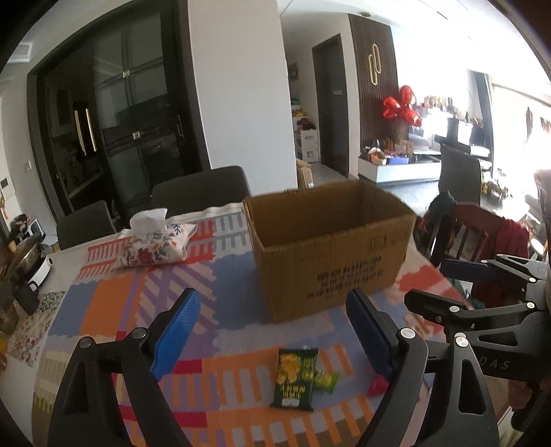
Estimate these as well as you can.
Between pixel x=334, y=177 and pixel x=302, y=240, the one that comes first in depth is pixel x=302, y=240.
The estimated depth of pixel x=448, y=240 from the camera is 0.50 meters.
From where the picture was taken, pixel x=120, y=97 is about 0.97 meters away.
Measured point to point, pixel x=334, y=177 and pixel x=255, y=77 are 2.09 meters apart.
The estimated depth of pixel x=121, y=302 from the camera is 0.36 meters.
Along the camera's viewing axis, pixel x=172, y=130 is 1.22 meters out.
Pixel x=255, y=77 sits 1.09 meters from the camera.
